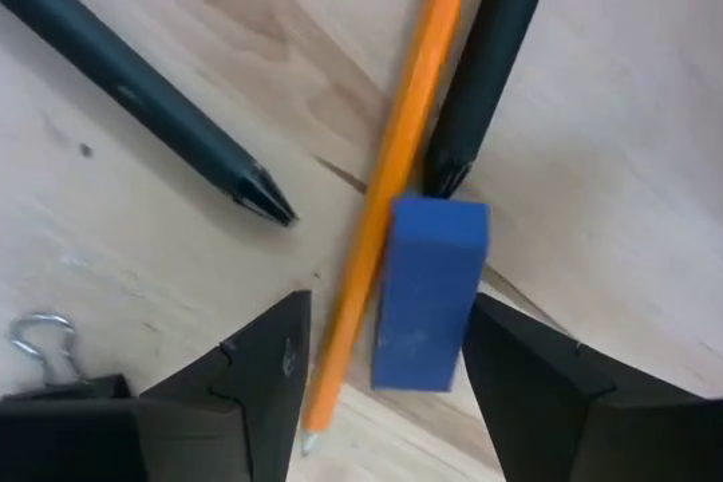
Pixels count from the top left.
<question>Reading the image line by line, starting at the top like a page of text, which of the binder clip located at [52, 362] or the orange pencil located at [387, 188] comes earlier?</question>
<answer>the orange pencil</answer>
<question>If the binder clip located at [52, 362] were turned to face the orange pencil located at [387, 188], would it be facing to the right or left in the photo?</question>
<answer>right</answer>
<question>Say someone nudges the binder clip located at [52, 362] straight away from the middle of the picture. Would it slide right or left?</question>
<answer>left</answer>
